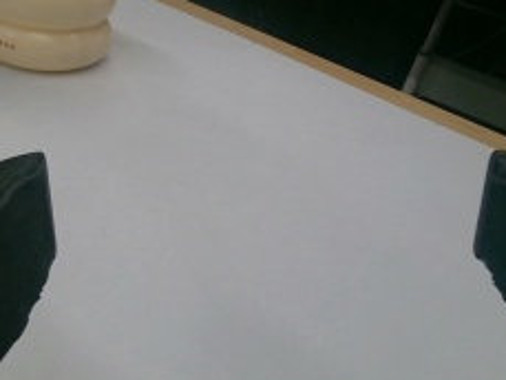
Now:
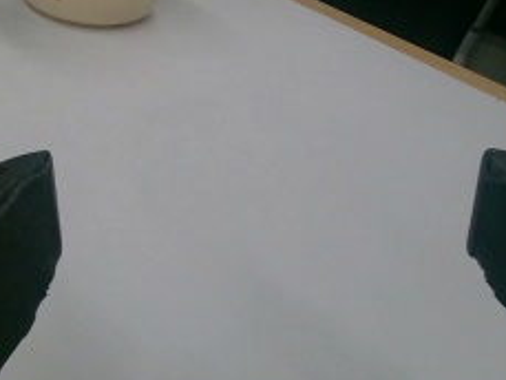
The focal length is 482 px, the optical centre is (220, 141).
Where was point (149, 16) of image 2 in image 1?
[104, 59]
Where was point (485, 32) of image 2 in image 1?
[432, 55]
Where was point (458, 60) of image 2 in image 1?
[407, 88]
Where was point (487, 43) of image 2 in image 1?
[435, 65]
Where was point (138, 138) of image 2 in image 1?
[94, 181]
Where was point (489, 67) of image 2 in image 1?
[440, 89]
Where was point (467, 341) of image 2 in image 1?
[412, 358]
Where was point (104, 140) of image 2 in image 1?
[62, 185]
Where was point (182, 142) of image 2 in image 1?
[138, 183]
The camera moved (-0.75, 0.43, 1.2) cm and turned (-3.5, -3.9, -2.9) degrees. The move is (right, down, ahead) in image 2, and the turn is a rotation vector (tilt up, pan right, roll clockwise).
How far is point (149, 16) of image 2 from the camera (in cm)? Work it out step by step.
Match in image 1: (104, 59)
Lens distortion: small
With the camera's turn undone = (104, 59) rotated by (3.5, 3.9, 2.9) degrees = (142, 25)
Parallax in y = 25 - 16 = 9 px, too small to triangulate
Depth by eye ≈ 38.2 cm
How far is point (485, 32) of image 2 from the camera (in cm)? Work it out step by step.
Match in image 1: (432, 55)
Lens distortion: small
With the camera's turn undone = (432, 55) rotated by (3.5, 3.9, 2.9) degrees = (481, 33)
Parallax in x = 481 - 485 = -4 px, too small to triangulate
Depth by eye ≈ 153.0 cm
